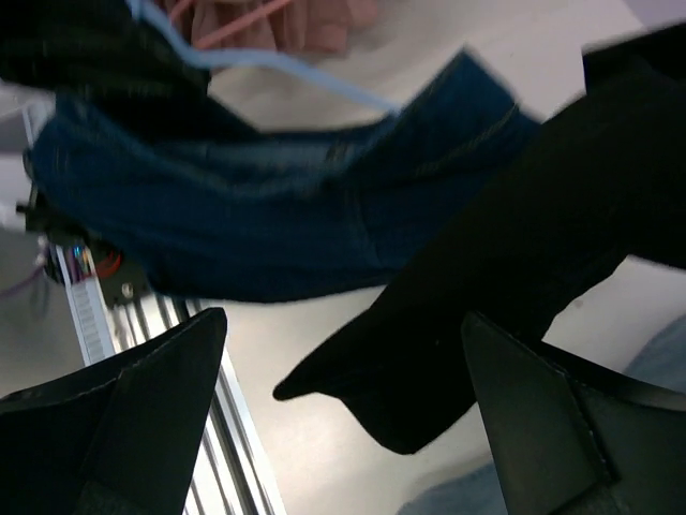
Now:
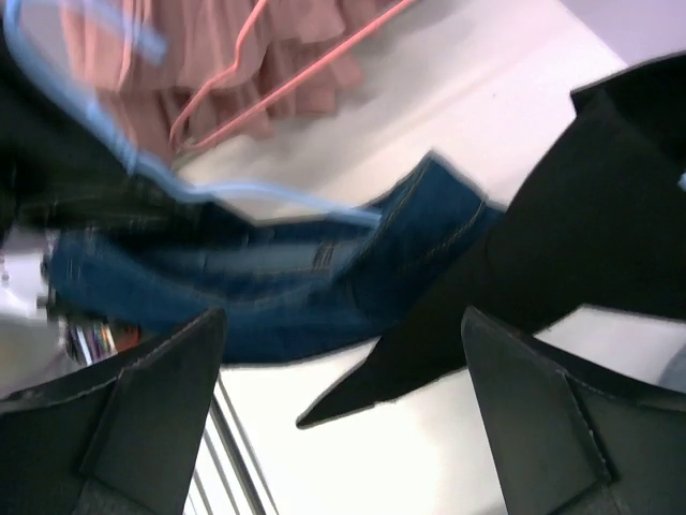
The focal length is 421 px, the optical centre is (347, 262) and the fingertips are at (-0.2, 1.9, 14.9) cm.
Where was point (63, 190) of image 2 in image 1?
[54, 35]
